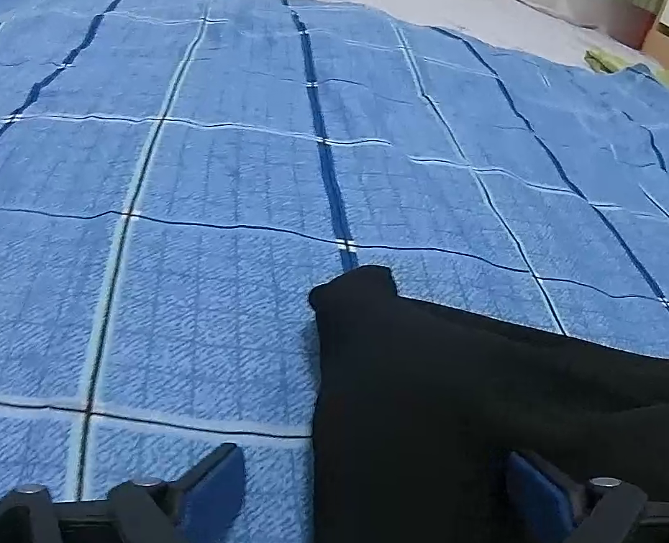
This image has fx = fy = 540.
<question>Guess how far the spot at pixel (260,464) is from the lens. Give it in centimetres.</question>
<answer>around 15.6 cm</answer>
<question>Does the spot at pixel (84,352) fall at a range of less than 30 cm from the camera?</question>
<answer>yes</answer>
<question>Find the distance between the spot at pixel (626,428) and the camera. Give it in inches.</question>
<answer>around 6.2 in</answer>
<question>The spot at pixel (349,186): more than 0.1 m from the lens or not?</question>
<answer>yes</answer>
